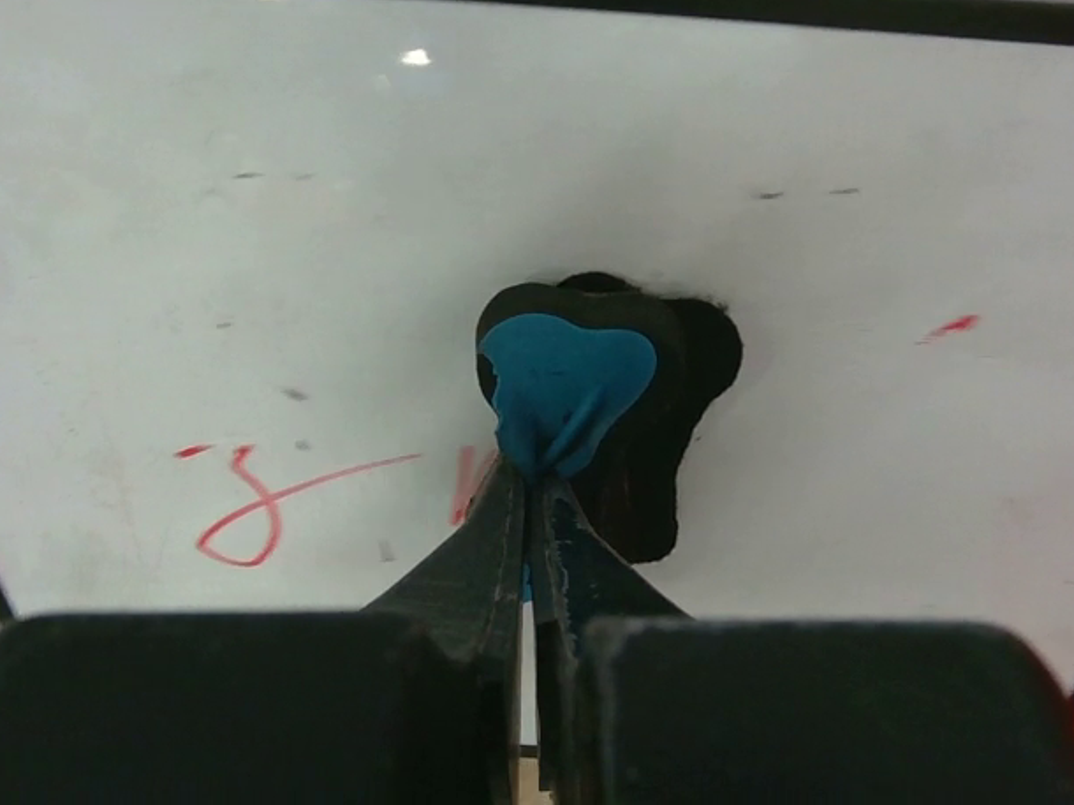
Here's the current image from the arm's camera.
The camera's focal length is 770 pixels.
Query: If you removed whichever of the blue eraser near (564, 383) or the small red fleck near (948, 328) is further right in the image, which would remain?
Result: the blue eraser
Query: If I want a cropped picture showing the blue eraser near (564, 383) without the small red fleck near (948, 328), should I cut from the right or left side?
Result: right
